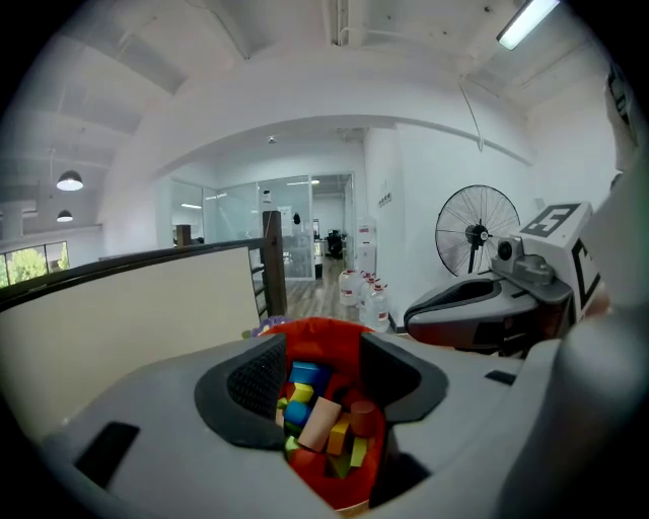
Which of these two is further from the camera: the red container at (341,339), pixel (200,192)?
pixel (200,192)

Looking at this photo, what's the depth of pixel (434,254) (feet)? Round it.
approximately 4 ft

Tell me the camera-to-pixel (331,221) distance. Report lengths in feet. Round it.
approximately 13 ft

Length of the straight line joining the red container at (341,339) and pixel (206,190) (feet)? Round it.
approximately 15 ft

